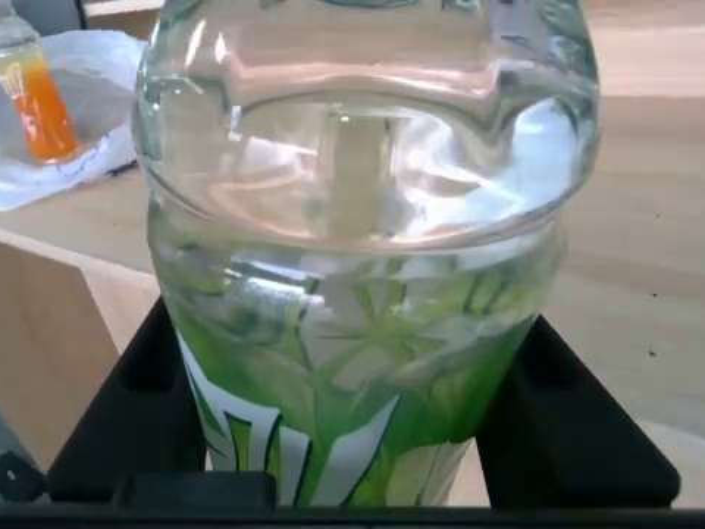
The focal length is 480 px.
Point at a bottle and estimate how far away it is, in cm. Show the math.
Position in the image: (12, 46)
Edges: (3, 88), (47, 68)
Size in the image = sqrt((47 - 3)**2 + (88 - 68)**2) = 48 px
Physical size ~ 6.6 cm
Depth = focal length * physical size / size in the image = 480 * 6.6 / 48 = 66.0 cm
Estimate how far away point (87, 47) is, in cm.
71.5
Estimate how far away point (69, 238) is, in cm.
49.3
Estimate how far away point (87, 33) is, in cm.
70.4
